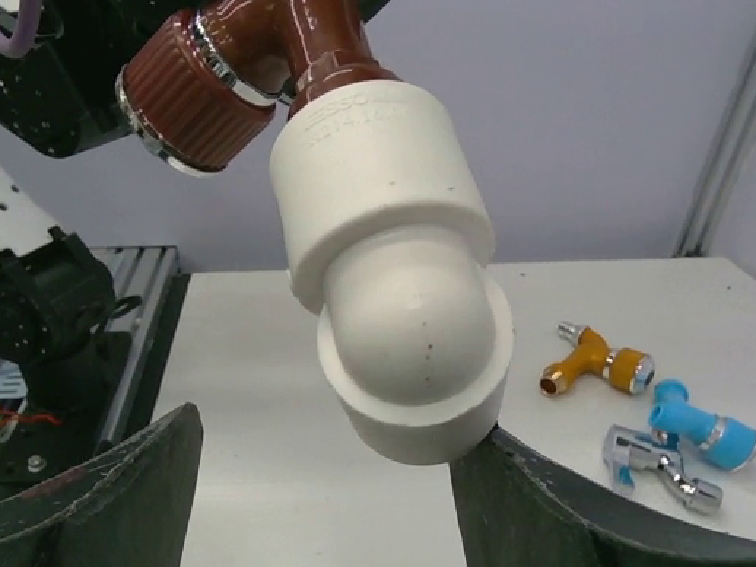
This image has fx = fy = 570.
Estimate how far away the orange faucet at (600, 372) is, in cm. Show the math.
Real size ≈ 7.4 cm
Edge pixels: (564, 360), (645, 387)
Size in pixels = sqrt((645 - 564)^2 + (387 - 360)^2) = 85 px
Distance = focal length * real size / size in pixels = 570 * 7.4 / 85 = 49.6 cm
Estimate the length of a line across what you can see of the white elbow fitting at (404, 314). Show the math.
Real size ≈ 7.1 cm
Edge pixels: (354, 85), (437, 462)
Size in pixels = sqrt((437 - 354)^2 + (462 - 85)^2) = 386 px
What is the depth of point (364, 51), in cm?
12.2
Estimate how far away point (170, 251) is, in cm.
75.9
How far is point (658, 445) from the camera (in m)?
0.450
